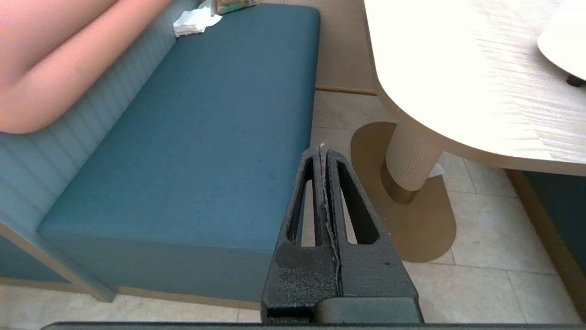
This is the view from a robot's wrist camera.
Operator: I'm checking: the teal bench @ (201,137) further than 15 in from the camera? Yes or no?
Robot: Yes.
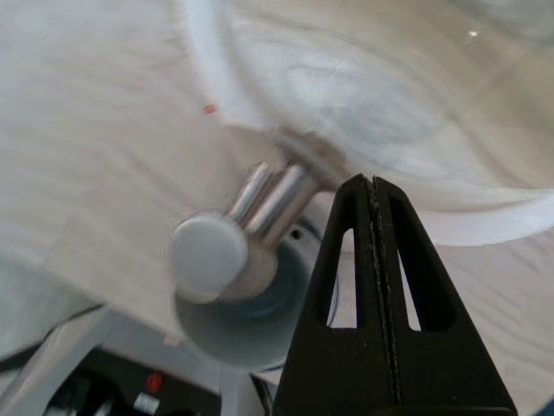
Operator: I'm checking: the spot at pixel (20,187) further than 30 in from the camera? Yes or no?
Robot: No.
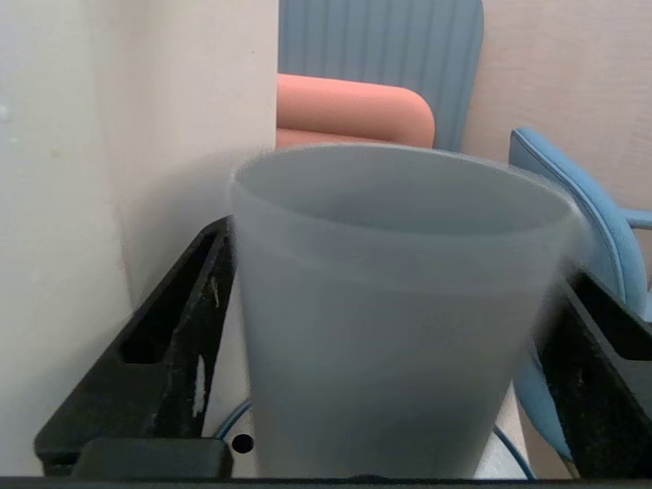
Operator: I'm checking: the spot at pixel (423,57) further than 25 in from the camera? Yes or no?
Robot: Yes.
